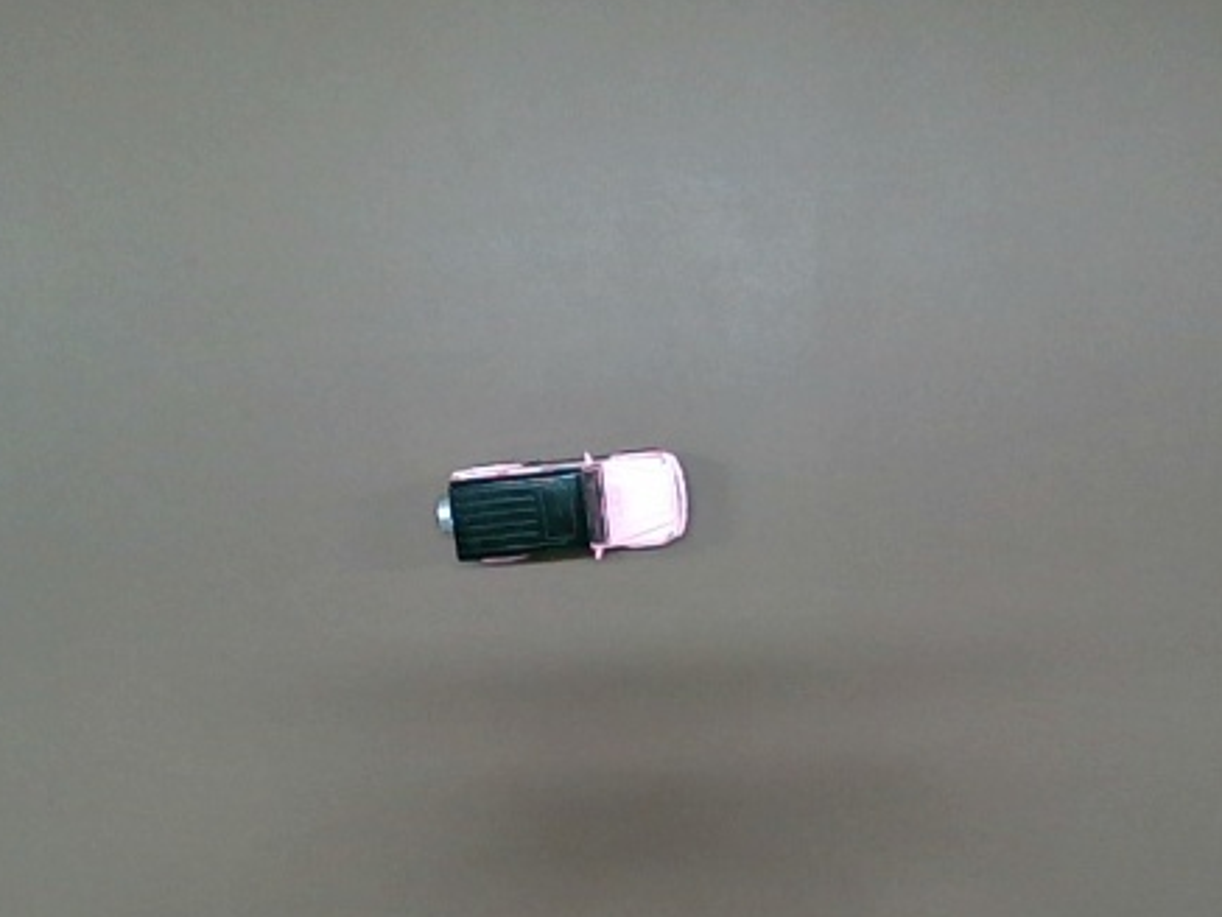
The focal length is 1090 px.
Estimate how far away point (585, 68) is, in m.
0.575
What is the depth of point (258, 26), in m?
0.571
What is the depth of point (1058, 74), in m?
0.576
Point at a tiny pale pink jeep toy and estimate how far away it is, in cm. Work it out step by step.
Pixel: (624, 501)
Edges: (437, 517), (685, 499)
Apparent size = sqrt((685 - 437)**2 + (517 - 499)**2) = 249 px
Actual size ~ 13.2 cm
Distance = focal length * actual size / apparent size = 1090 * 13.2 / 249 = 57.8 cm
